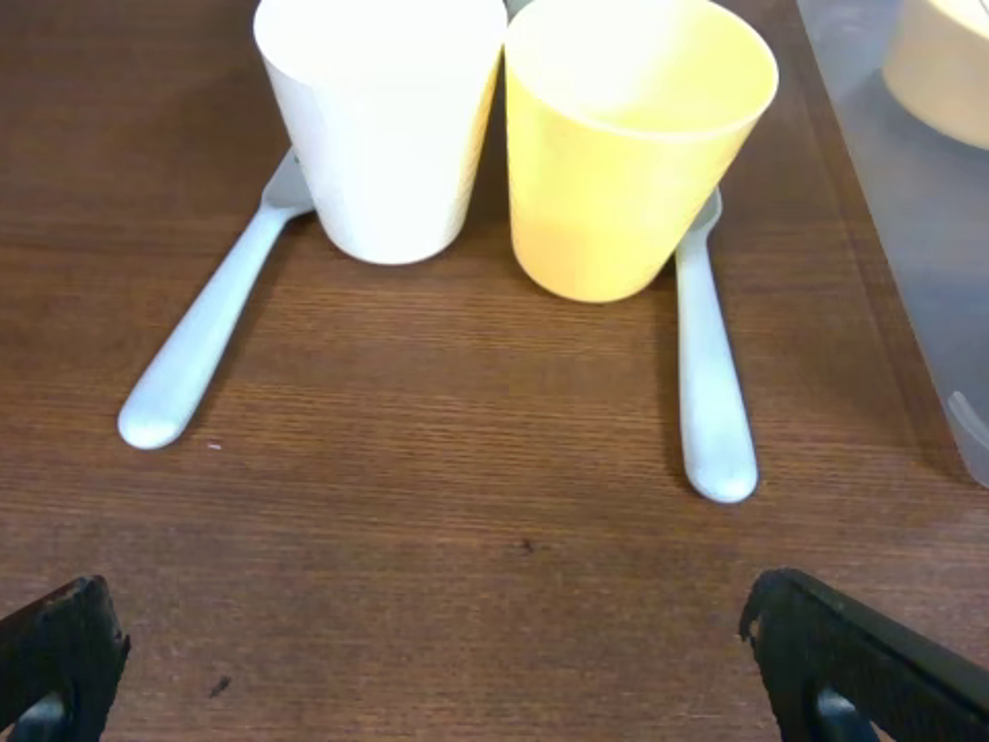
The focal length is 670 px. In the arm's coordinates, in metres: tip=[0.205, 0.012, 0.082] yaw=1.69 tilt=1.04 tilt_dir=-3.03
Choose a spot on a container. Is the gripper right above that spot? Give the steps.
Container: at (963, 79)
Where the gripper would land: (437, 703)
Offset right in the image ≈ 0.211 m
Offset up in the image ≈ 0.224 m
Image right, in the arm's axes = (cos(yaw), sin(yaw)) = (cos(1.69), sin(1.69)) = (-0.119, 0.993)
Image up, in the arm's axes = (-sin(yaw), cos(yaw)) = (-0.993, -0.119)
Move = offset right × image right + offset up × image up = 0.211 × (-0.119, 0.993) + 0.224 × (-0.993, -0.119) = (-0.248, 0.183) m
New position = tip + move = (0.205, 0.012) + (-0.248, 0.183) = (-0.043, 0.195) m
Distance to move = √((-0.248)² + 0.183²) = 0.308 m
Lined up (within 0.02 m)? 0.308 ≥ 0.02, so no
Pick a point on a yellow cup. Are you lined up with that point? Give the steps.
Yellow cup: at (641, 75)
Where the gripper would land: (437, 703)
Offset right in the image ≈ 0.066 m
Offset up in the image ≈ 0.182 m
Image right, in the arm's axes = (cos(yaw), sin(yaw)) = (cos(1.69), sin(1.69)) = (-0.119, 0.993)
Image up, in the arm's axes = (-sin(yaw), cos(yaw)) = (-0.993, -0.119)
Move = offset right × image right + offset up × image up = 0.066 × (-0.119, 0.993) + 0.182 × (-0.993, -0.119) = (-0.189, 0.044) m
New position = tip + move = (0.205, 0.012) + (-0.189, 0.044) = (0.016, 0.056) m
Distance to move = √((-0.189)² + 0.044²) = 0.194 m
Lined up (within 0.02 m)? 0.194 ≥ 0.02, so no
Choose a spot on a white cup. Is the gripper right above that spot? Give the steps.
White cup: at (398, 122)
Where the gripper would land: (437, 703)
Offset right in the image ≈ -0.012 m
Offset up in the image ≈ 0.140 m
Image right, in the arm's axes = (cos(yaw), sin(yaw)) = (cos(1.69), sin(1.69)) = (-0.119, 0.993)
Image up, in the arm's axes = (-sin(yaw), cos(yaw)) = (-0.993, -0.119)
Move = offset right × image right + offset up × image up = -0.012 × (-0.119, 0.993) + 0.140 × (-0.993, -0.119) = (-0.138, -0.029) m
New position = tip + move = (0.205, 0.012) + (-0.138, -0.029) = (0.067, -0.017) m
Distance to move = √((-0.138)² + (-0.029)²) = 0.141 m
Lined up (within 0.02 m)? 0.141 ≥ 0.02, so no
